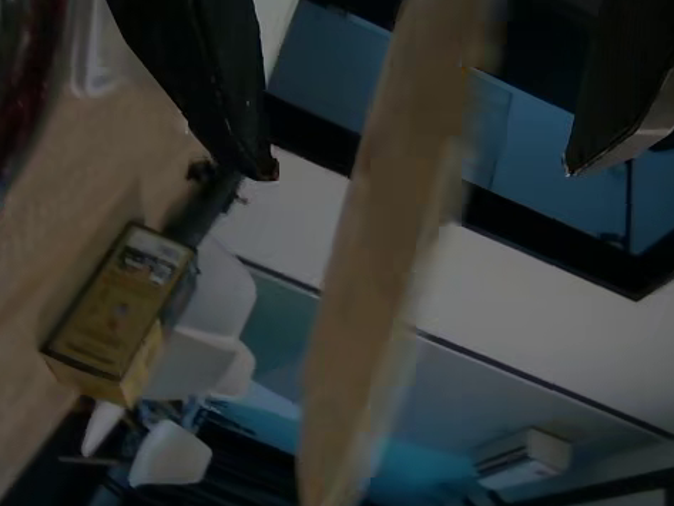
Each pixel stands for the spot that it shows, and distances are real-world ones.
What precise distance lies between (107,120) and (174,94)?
35.8 centimetres

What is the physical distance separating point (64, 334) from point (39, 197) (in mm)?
151

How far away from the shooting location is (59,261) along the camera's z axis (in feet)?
1.412

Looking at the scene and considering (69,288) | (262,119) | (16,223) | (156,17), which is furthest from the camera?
(69,288)

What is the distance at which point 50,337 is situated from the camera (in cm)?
46.5

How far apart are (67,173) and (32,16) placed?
0.695 feet

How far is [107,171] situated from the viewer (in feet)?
1.455

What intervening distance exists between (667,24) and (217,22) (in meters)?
0.059

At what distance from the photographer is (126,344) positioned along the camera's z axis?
0.478 meters

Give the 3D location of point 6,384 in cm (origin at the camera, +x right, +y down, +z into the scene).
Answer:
(-24.3, 9.7, 42.9)

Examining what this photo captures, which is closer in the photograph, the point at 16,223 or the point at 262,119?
the point at 262,119

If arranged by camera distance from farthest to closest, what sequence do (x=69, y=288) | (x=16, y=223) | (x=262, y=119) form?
1. (x=69, y=288)
2. (x=16, y=223)
3. (x=262, y=119)

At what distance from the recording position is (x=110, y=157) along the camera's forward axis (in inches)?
17.18

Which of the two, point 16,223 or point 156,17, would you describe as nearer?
point 156,17

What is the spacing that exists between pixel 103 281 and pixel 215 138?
0.448m

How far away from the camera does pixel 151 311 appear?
0.498m

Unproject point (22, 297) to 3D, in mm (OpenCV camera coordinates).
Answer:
(-215, 30, 396)

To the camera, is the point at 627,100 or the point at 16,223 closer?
the point at 627,100

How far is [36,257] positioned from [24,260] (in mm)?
13

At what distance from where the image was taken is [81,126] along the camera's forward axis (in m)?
0.373

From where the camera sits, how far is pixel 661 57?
2.78 inches

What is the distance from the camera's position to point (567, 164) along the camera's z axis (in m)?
0.111

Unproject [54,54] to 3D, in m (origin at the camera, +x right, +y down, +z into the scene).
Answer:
(-0.100, -0.071, 0.203)
